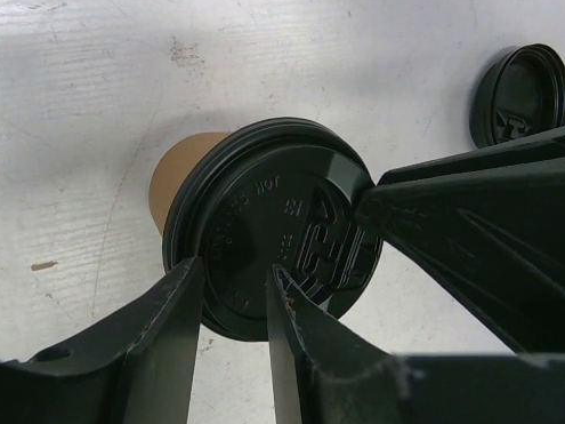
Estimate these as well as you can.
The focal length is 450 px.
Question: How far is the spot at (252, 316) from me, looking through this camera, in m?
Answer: Roughly 0.169 metres

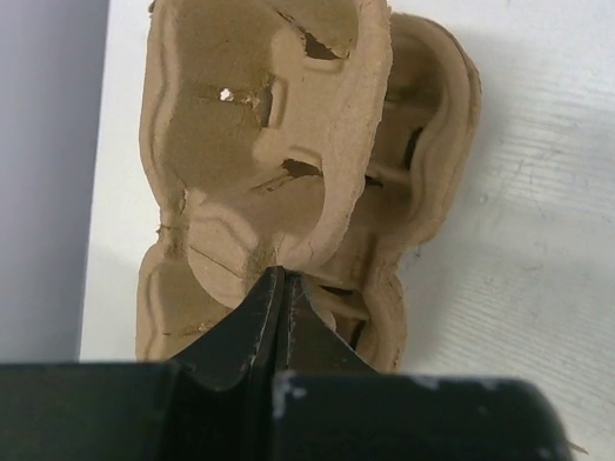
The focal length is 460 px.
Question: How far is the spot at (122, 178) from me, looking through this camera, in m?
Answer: Roughly 0.385 metres

